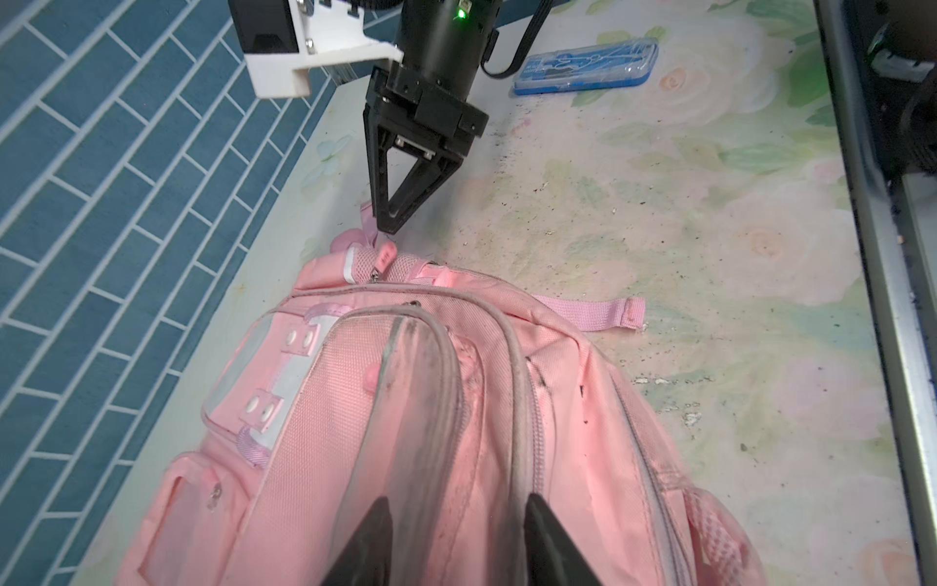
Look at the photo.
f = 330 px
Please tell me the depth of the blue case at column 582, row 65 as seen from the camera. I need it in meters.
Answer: 0.377 m
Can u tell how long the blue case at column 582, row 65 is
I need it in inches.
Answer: 6.2 in
